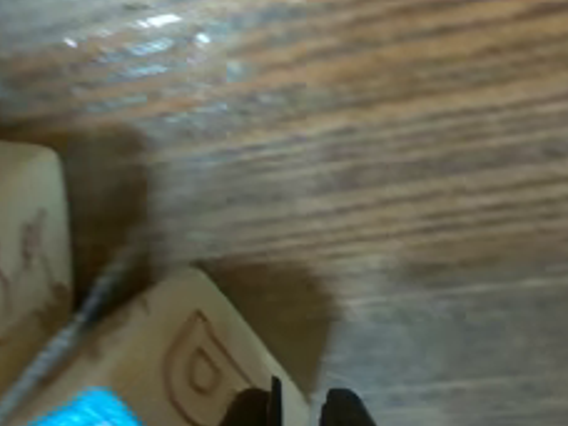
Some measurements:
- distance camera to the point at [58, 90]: 115 mm
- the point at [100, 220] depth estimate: 122 mm
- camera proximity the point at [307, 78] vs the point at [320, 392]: the point at [307, 78]
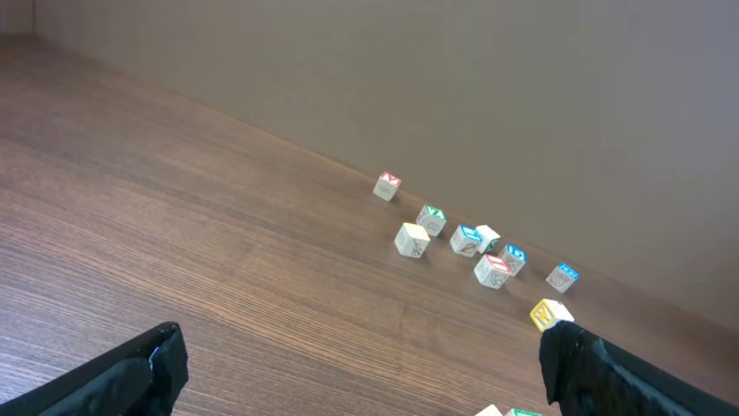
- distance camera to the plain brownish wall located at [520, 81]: 548 mm
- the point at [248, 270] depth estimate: 343 mm
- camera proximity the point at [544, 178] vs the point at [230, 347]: the point at [230, 347]
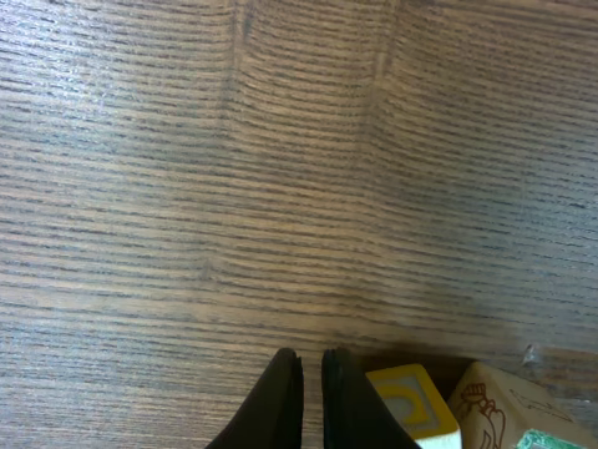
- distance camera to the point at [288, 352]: 90 mm
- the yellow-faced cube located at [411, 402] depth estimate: 109 mm
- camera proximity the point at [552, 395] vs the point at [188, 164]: the point at [188, 164]
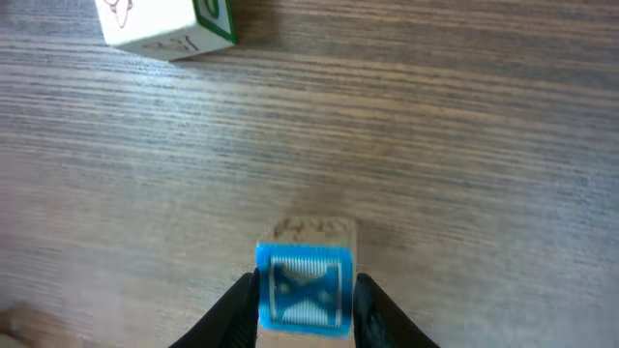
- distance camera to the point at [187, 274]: 138 mm
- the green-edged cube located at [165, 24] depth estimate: 90 mm
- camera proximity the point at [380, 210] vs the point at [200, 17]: the point at [200, 17]
